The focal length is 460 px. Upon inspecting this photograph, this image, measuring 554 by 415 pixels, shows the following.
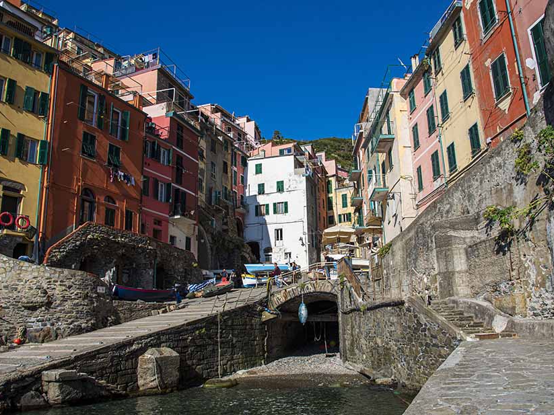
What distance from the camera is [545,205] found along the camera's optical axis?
1298cm

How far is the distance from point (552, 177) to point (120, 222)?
83.1 feet

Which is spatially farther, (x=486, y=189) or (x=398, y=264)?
(x=398, y=264)

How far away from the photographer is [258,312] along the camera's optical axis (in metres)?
26.8

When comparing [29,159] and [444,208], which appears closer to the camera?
[444,208]

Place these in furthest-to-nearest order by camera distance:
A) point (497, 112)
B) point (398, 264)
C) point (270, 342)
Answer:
point (270, 342), point (398, 264), point (497, 112)

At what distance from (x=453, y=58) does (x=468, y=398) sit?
20.9 metres

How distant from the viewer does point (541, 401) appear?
233 inches

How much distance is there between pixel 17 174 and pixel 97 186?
530cm

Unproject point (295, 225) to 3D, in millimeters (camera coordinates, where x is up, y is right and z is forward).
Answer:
(-2121, 2179, 53240)

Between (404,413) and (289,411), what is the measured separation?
10.4 metres

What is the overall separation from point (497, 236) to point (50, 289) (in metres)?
18.7

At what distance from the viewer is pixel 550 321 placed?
11399 mm

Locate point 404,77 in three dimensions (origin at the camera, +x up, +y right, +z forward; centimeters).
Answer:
(902, 882, 3192)

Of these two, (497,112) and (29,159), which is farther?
(29,159)

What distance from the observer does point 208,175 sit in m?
46.3

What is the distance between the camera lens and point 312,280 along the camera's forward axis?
94.0 ft

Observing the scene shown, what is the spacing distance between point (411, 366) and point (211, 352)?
34.3 feet

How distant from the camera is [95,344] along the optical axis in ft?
58.7

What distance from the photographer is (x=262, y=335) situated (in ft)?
87.7

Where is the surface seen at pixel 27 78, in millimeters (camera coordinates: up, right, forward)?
(7346, -14198, 25513)

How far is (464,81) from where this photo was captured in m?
22.3

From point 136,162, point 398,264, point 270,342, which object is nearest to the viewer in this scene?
point 398,264
